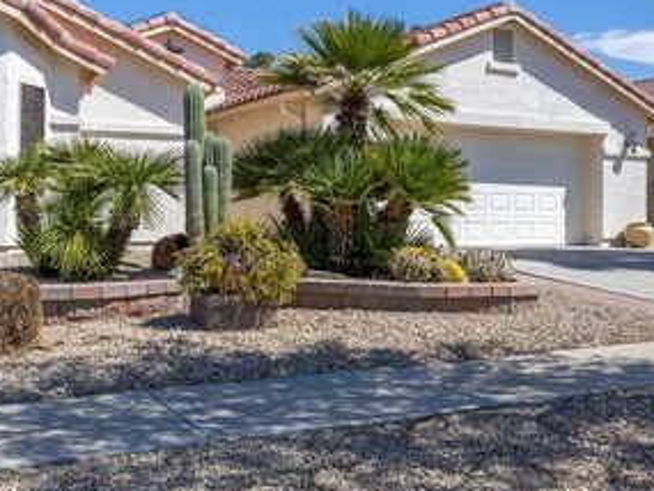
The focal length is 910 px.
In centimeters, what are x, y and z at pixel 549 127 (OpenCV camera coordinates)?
(472, -251, 1932)

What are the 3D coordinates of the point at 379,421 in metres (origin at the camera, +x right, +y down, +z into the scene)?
(0.36, 1.21, 6.36)

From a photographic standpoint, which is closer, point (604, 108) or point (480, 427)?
point (480, 427)

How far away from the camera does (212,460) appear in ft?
17.9

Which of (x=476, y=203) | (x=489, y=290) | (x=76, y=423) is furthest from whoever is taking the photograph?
(x=476, y=203)

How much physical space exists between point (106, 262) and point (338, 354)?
351 cm

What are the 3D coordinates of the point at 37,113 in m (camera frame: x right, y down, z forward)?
(-4.69, -2.14, 14.66)

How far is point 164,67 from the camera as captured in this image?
16.6m

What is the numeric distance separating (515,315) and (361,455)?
5.36 meters

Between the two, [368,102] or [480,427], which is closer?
[480,427]

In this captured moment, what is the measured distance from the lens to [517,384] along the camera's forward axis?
7.53 meters

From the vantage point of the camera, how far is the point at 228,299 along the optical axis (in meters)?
9.22

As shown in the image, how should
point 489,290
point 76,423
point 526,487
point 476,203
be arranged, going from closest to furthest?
point 526,487 → point 76,423 → point 489,290 → point 476,203

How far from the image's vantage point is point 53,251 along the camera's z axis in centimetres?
1034

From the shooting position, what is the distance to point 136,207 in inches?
414

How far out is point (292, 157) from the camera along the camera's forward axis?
11.3 m

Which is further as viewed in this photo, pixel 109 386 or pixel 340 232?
pixel 340 232

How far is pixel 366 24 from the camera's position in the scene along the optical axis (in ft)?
37.1

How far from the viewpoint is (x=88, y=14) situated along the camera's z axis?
54.5 feet

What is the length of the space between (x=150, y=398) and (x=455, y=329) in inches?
153

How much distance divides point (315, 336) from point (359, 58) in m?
3.86

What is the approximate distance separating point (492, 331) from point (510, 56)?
1076cm

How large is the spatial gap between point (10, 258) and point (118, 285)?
14.9 ft
